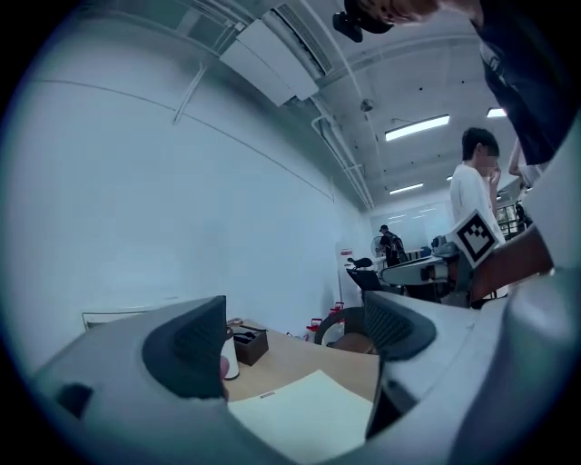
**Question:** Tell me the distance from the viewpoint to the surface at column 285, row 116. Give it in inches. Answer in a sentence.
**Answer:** The range from the camera to the surface at column 285, row 116 is 71.9in.

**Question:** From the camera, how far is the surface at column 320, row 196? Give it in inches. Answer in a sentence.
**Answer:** The range from the camera to the surface at column 320, row 196 is 87.7in.

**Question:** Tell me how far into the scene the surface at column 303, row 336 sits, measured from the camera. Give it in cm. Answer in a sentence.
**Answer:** In camera coordinates, the surface at column 303, row 336 has a depth of 129.4cm.

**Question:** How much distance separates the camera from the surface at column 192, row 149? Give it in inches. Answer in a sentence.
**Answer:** From the viewpoint of this photo, the surface at column 192, row 149 is 28.4in away.

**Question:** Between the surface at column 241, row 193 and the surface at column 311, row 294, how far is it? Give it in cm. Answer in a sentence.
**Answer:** The 3D distance between the surface at column 311, row 294 and the surface at column 241, row 193 comes to 135.1cm.

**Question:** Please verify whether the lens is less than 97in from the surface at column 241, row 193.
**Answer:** yes

